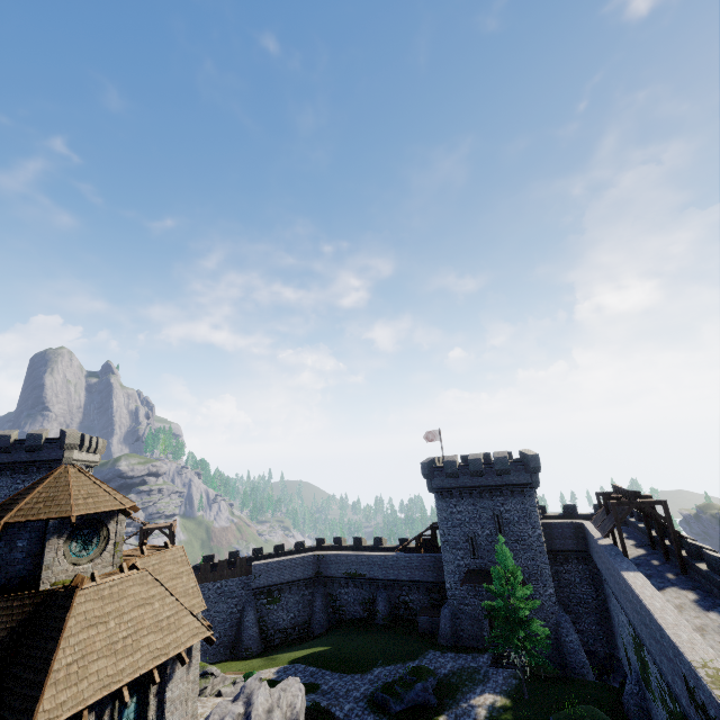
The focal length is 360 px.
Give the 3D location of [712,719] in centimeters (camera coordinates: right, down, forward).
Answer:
(1042, 1062, 1064)

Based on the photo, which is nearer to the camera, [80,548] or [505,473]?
[80,548]

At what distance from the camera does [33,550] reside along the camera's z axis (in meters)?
15.3

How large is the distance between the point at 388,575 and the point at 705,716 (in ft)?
113

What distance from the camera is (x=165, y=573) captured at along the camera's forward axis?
20062 millimetres

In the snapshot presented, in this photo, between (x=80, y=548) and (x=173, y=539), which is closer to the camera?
(x=80, y=548)

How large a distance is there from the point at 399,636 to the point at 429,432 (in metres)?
21.9

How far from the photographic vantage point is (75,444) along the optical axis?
37.7m

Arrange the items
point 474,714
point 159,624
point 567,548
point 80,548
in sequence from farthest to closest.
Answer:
point 474,714 → point 567,548 → point 80,548 → point 159,624

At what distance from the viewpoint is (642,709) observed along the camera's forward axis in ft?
76.8

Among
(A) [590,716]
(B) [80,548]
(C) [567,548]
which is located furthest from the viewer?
(C) [567,548]

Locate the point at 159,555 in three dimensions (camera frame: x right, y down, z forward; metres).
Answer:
(-11.44, 11.12, 20.52)

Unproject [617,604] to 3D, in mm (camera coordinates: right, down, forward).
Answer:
(19469, 18532, 27266)

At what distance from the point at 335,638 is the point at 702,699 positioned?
35.5 metres

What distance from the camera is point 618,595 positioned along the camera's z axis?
74.6 feet

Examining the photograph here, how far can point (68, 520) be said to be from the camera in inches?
643

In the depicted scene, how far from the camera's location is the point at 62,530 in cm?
1606

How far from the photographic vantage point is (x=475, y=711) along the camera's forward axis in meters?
38.0

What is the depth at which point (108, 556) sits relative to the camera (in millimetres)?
17562

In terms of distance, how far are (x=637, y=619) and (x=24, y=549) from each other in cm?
2903

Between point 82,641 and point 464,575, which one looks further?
point 464,575

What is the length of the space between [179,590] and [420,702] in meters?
19.1

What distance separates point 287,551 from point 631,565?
3995cm
